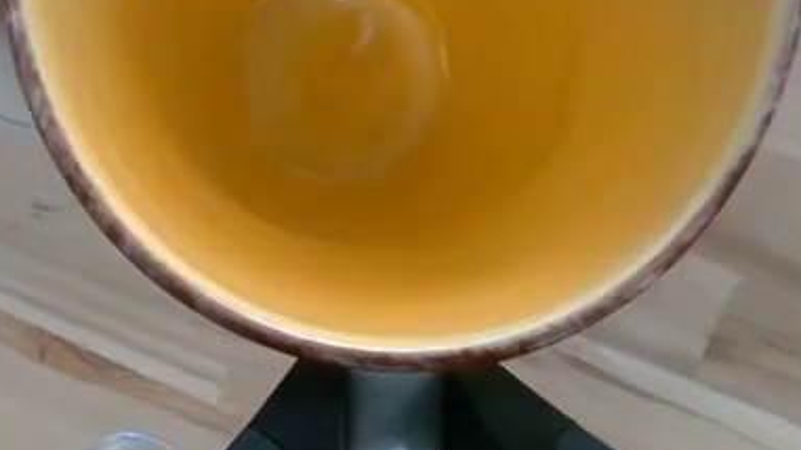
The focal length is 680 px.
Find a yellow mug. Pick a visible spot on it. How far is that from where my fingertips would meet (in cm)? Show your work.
Where the fingertips would meet: pixel (394, 370), depth ≈ 10.9 cm
Yellow mug: pixel (404, 87), depth ≈ 14.8 cm
Ahead = object depth − fingertip depth = 14.8 − 10.9 = 3.9 cm
Right of the fingertips ≈ 0.6 cm
Down from the fingertips ≈ -5.5 cm
Straight-line distance = √(ahead² + right² + down²) = √(3.9² + 0.6² + (-5.5)²) = 6.8 cm
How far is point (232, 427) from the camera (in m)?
0.290
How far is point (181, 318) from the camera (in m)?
0.288
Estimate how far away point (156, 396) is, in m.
0.295
